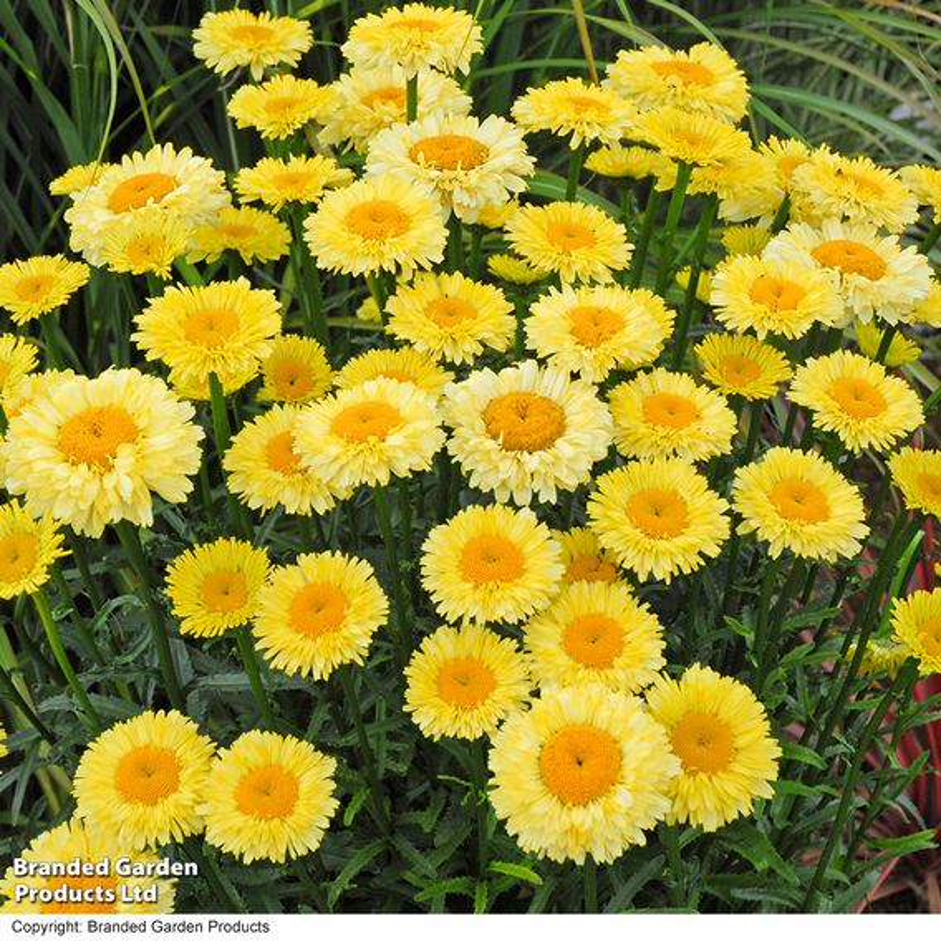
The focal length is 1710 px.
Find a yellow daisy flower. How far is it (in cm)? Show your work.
Location: (582, 774)
Edge pixels: (491, 802), (668, 746)
Apparent span = sqrt((668 - 491)^2 + (802 - 746)^2) = 186 px
Physical span: about 6.8 cm
Depth = focal length * physical span / apparent span = 1710 * 6.8 / 186 = 62.5 cm
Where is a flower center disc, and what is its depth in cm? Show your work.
Location: (524, 421)
Edge pixels: (484, 418), (564, 424)
Apparent span = sqrt((564 - 484)^2 + (424 - 418)^2) = 80 px
Physical span: about 3.3 cm
Depth = focal length * physical span / apparent span = 1710 * 3.3 / 80 = 70.5 cm
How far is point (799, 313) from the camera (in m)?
0.75
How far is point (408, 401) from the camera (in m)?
0.69
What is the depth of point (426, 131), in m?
0.81
